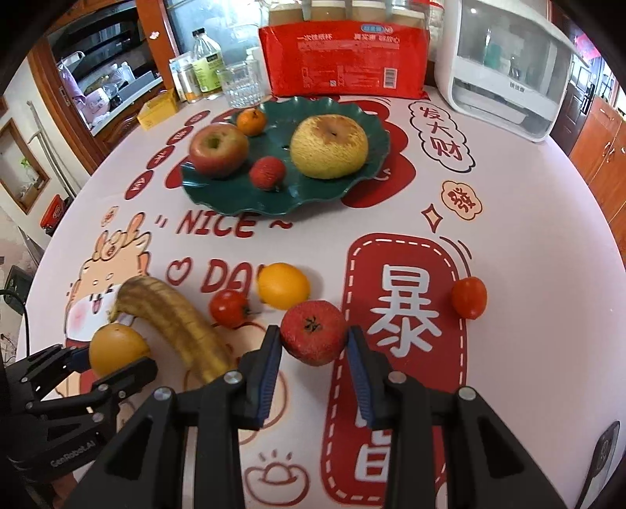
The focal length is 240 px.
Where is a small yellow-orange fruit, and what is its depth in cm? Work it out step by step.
Position in the image: (283, 286)
Endpoints: (256, 286), (310, 286)
Size in the image = 310 - 256 = 54 px
Real size: about 3.6 cm
Depth = focal length * real size / size in the image = 240 * 3.6 / 54 = 16.0 cm
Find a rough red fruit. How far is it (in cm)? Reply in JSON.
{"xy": [314, 332], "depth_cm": 11.0}
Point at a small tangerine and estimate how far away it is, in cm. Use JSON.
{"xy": [251, 121], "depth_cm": 26.0}
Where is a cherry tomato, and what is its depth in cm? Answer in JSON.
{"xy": [229, 308], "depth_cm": 15.3}
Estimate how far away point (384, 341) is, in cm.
15.3
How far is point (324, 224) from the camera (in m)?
0.204
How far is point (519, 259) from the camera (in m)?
0.169
